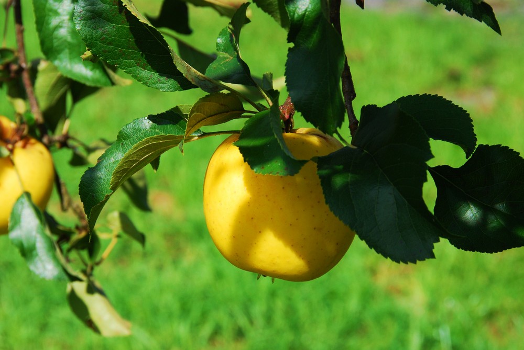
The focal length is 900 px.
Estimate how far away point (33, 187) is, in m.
0.600
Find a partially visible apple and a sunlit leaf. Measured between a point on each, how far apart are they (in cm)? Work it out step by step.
Partially visible apple: at (274, 212), depth: about 41.5 cm
Sunlit leaf: at (34, 239), depth: about 56.5 cm
Difference across the image: about 15.0 cm
Depth difference = 56.5 - 41.5 = 15.0 cm
Distance = sqrt(difference across the image^2 + depth difference^2) = sqrt(15.0^2 + 15.0^2) = 21.2 cm
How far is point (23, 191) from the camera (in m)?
0.587
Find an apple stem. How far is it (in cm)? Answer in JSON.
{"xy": [287, 114], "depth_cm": 42.7}
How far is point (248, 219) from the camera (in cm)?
42.3
